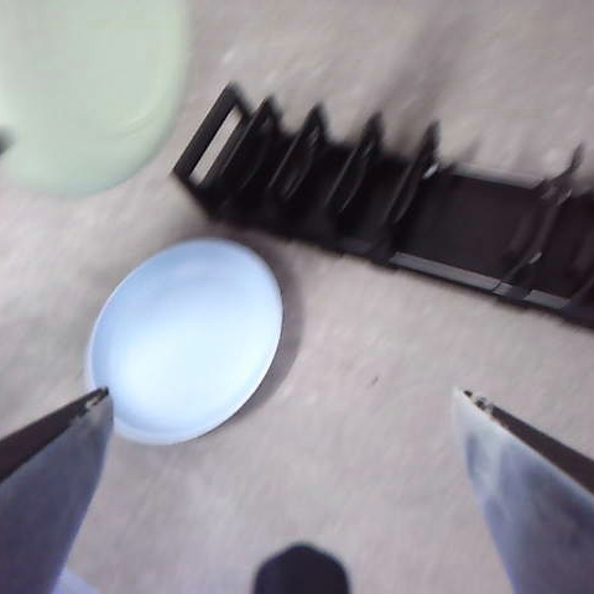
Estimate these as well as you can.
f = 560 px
<question>Report the distance the rack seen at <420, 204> lies ahead of the fingertips along the gripper's heading. (in cm) A rough figure will do. Say it as you would aloud.</question>
<answer>thirty-nine centimetres</answer>
<question>Report the distance the blue plate seen at <186, 340> lies ahead of the fingertips along the gripper's heading. (in cm) A rough figure will do. Say it as you would aloud.</question>
<answer>thirty-seven centimetres</answer>
<question>Report the distance the green plate seen at <68, 87> lies ahead of the fingertips along the gripper's heading. (in cm) A rough figure will do. Say it as you would aloud.</question>
<answer>twenty-three centimetres</answer>
